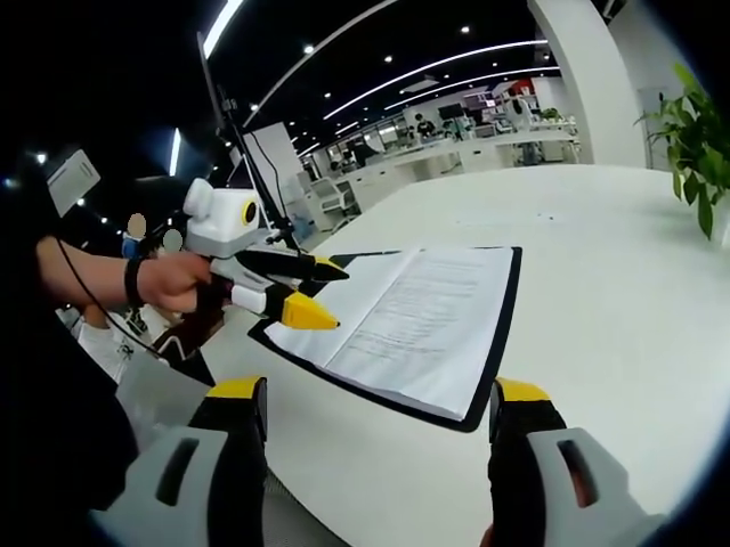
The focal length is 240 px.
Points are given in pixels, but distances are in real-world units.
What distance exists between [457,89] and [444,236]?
22.618 ft

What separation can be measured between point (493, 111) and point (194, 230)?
537.6cm

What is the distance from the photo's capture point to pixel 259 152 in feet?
12.276

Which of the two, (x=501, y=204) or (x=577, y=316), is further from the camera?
(x=501, y=204)

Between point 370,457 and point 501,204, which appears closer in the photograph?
point 370,457

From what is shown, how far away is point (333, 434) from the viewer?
0.215m

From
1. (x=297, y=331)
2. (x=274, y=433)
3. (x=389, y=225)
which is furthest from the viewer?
(x=389, y=225)

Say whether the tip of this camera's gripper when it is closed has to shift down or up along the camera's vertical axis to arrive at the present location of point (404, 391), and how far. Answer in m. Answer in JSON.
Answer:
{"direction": "down", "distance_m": 0.049}

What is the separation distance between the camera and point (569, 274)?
0.263m

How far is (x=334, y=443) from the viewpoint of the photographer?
8.07 inches

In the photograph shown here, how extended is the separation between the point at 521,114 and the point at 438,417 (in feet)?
15.471

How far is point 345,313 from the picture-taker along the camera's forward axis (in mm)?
393

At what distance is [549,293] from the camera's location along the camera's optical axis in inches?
10.09

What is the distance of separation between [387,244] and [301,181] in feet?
11.644

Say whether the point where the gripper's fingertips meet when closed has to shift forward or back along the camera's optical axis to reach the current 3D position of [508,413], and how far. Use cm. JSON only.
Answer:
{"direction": "back", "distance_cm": 6.1}

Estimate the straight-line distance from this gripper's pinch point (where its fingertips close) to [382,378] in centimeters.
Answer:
13.0

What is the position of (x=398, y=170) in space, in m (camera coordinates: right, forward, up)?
(0.280, 2.611, 1.269)

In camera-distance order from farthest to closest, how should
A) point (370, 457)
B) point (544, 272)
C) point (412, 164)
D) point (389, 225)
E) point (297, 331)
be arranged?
1. point (412, 164)
2. point (389, 225)
3. point (297, 331)
4. point (544, 272)
5. point (370, 457)

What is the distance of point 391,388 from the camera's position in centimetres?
23.0

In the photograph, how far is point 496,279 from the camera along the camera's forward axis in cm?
31.7

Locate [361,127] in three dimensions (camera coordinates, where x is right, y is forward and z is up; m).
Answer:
(-0.329, 4.996, 3.668)

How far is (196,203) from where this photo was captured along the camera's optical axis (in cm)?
17.1

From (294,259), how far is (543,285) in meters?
0.328

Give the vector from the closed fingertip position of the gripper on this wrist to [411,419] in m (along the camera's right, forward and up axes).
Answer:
(0.031, 0.078, -0.075)

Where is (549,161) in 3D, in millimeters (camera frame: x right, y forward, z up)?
(3283, 3253, 2216)

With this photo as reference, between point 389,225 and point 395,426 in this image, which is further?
point 389,225

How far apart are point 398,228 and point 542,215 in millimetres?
383
